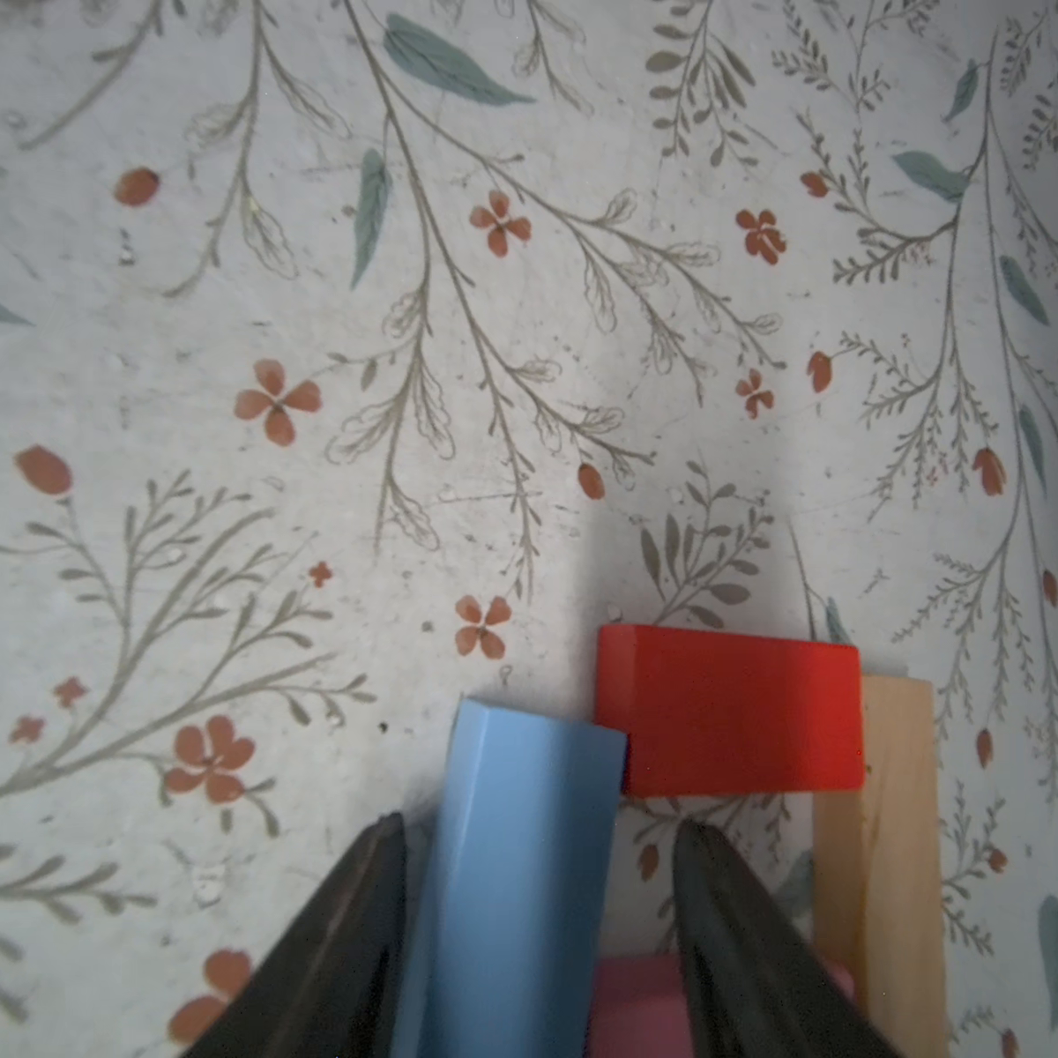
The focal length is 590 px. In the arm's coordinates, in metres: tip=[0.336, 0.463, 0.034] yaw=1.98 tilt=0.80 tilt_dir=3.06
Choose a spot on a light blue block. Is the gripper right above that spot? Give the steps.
Light blue block: at (523, 823)
Going straight down, the gripper lands at: (543, 851)
Error right in the picture ≈ -0.003 m
Error up in the picture ≈ 0.005 m
Picture right, in the arm's axes = (cos(yaw), sin(yaw)) = (cos(1.98), sin(1.98)) = (-0.398, 0.917)
Picture up, in the arm's axes = (-sin(yaw), cos(yaw)) = (-0.917, -0.398)
Move = error right × picture right + error up × picture up = -0.003 × (-0.398, 0.917) + 0.005 × (-0.917, -0.398) = (-0.003, -0.005) m
Goal = tip + move = (0.336, 0.463) + (-0.003, -0.005) = (0.333, 0.458) m
Length of the move = √((-0.003)² + (-0.005)²) = 0.006 m
Lined up (within 0.02 m)? 0.006 < 0.02, so yes
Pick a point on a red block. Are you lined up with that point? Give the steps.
Red block: at (730, 718)
Going straight down, the gripper lands at: (543, 851)
Error right in the picture ≈ 0.041 m
Error up in the picture ≈ 0.018 m
Picture right, in the arm's axes = (cos(yaw), sin(yaw)) = (cos(1.98), sin(1.98)) = (-0.398, 0.917)
Picture up, in the arm's axes = (-sin(yaw), cos(yaw)) = (-0.917, -0.398)
Move = error right × picture right + error up × picture up = 0.041 × (-0.398, 0.917) + 0.018 × (-0.917, -0.398) = (-0.033, 0.030) m
Goal = tip + move = (0.336, 0.463) + (-0.033, 0.030) = (0.303, 0.493) m
Length of the move = √((-0.033)² + 0.030²) = 0.045 m
Lined up (within 0.02 m)? 0.045 ≥ 0.02, so no
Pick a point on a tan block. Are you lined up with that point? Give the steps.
Tan block: at (890, 823)
Going straight down, the gripper lands at: (543, 851)
Error right in the picture ≈ 0.085 m
Error up in the picture ≈ -0.003 m
Picture right, in the arm's axes = (cos(yaw), sin(yaw)) = (cos(1.98), sin(1.98)) = (-0.398, 0.917)
Picture up, in the arm's axes = (-sin(yaw), cos(yaw)) = (-0.917, -0.398)
Move = error right × picture right + error up × picture up = 0.085 × (-0.398, 0.917) + (-0.003) × (-0.917, -0.398) = (-0.031, 0.079) m
Goal = tip + move = (0.336, 0.463) + (-0.031, 0.079) = (0.305, 0.542) m
Length of the move = √((-0.031)² + 0.079²) = 0.085 m
Lined up (within 0.02 m)? 0.085 ≥ 0.02, so no
